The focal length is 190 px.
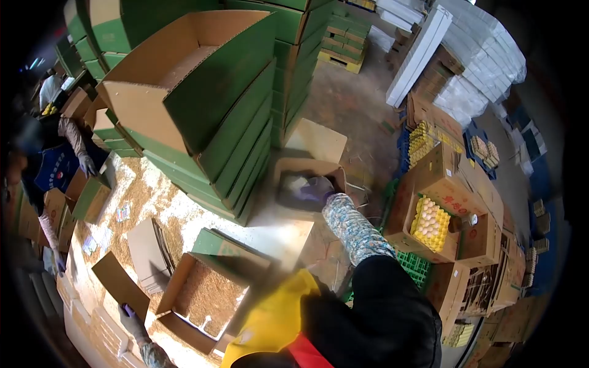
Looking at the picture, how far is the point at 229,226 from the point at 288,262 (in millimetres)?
262

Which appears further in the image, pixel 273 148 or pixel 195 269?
pixel 273 148

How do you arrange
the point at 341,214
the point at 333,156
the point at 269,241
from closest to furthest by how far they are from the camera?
the point at 341,214 → the point at 269,241 → the point at 333,156

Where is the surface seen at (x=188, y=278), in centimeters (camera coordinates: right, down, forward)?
(-33.6, 30.8, 48.1)

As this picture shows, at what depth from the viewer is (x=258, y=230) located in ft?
2.268

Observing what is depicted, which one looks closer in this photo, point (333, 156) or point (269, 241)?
point (269, 241)

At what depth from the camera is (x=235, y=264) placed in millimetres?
572

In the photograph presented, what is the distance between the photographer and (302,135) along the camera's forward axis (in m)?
0.825

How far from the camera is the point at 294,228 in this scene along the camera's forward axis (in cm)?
68.0

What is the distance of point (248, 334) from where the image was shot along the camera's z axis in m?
0.241

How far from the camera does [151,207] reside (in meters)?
0.674

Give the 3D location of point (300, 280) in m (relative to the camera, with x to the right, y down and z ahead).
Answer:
(0.020, 0.293, 0.524)

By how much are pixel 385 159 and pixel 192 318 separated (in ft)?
6.392

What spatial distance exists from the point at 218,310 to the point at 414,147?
6.112ft

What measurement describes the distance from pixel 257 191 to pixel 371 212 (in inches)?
46.09

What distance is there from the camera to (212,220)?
0.691m

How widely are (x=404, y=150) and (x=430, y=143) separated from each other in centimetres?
32.0

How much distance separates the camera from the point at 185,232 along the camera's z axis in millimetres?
657

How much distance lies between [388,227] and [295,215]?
34.64 inches

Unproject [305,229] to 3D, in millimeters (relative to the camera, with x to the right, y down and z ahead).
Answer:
(43, 170, 696)

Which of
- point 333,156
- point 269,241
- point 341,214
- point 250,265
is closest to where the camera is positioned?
point 341,214

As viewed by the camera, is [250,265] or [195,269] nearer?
[195,269]

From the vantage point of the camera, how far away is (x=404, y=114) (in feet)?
6.392
